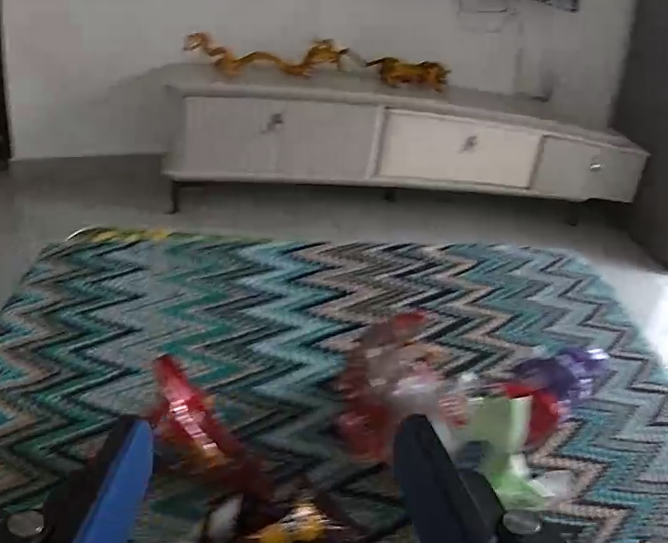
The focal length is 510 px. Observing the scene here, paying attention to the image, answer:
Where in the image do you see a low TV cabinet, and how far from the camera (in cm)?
[405, 139], 150.4 cm

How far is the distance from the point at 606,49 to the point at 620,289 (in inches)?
40.91

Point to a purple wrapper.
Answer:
[562,375]

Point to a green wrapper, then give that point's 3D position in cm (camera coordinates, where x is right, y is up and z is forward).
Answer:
(500, 445), at (8.3, -8.3, 22.8)

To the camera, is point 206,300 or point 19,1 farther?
point 19,1

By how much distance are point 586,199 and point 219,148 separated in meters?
1.378

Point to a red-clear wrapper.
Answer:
[388,387]

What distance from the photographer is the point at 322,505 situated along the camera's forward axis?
0.253 metres

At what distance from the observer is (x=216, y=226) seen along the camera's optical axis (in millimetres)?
1398

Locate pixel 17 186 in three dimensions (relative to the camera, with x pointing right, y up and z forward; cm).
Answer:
(-107.7, 30.7, 148.0)

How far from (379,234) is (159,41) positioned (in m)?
0.911

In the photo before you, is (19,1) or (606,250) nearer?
(19,1)

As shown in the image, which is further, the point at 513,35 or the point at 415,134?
the point at 513,35

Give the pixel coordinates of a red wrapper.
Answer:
(190,420)

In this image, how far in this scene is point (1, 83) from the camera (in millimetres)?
1612

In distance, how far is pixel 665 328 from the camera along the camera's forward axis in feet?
4.433

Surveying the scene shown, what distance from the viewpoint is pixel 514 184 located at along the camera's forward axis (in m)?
1.680

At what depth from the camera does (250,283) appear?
0.414 metres

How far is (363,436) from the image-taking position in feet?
0.904

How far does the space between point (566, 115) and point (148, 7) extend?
5.113 ft

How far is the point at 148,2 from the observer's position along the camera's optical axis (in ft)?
4.336

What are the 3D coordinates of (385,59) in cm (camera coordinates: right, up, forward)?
(17.8, 67.9, 152.2)
